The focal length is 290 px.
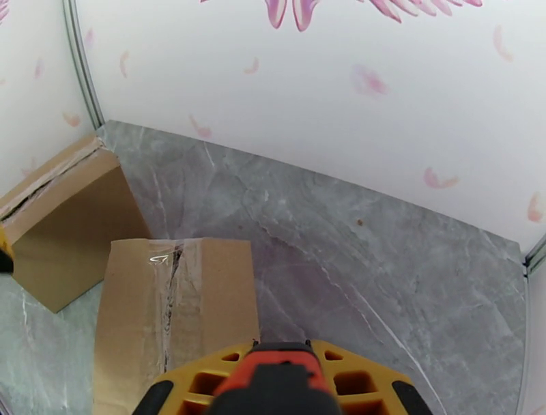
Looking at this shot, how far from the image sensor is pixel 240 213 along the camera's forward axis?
47.6 cm

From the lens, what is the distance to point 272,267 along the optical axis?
1.347 feet

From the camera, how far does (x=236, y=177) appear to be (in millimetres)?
535

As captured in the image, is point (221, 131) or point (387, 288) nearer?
point (387, 288)

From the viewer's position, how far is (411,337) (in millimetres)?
334

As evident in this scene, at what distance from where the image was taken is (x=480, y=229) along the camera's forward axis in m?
0.460

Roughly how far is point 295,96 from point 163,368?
43.2cm

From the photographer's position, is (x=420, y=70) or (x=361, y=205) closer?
(x=420, y=70)

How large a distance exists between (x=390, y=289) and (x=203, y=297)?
0.293 meters

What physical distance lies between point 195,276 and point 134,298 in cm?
5.2

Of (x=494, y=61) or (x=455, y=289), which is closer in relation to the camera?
(x=494, y=61)

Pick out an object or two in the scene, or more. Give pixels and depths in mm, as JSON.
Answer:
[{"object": "orange utility knife", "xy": [278, 357], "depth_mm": 75}]

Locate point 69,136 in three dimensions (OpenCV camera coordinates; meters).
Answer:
(-0.603, -0.202, 0.630)

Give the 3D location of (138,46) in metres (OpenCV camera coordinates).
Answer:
(-0.308, -0.350, 0.489)

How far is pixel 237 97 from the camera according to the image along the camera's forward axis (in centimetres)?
50.1

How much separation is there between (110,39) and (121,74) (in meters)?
0.099

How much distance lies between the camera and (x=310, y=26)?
1.189 ft

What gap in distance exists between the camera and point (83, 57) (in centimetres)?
55.1
